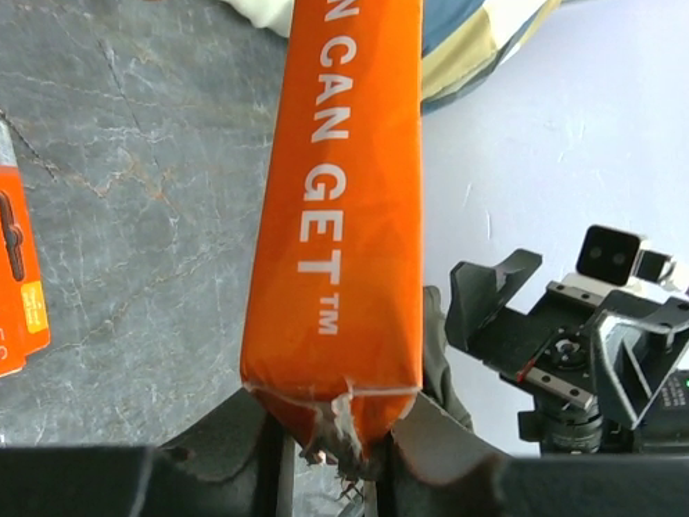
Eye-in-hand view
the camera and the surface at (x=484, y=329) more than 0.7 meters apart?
No.
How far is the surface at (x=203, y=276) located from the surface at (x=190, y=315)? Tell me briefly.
I get 0.031 meters.
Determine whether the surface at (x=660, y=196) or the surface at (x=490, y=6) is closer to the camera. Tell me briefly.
It's the surface at (x=490, y=6).
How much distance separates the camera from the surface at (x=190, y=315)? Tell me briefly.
About 0.351 meters.
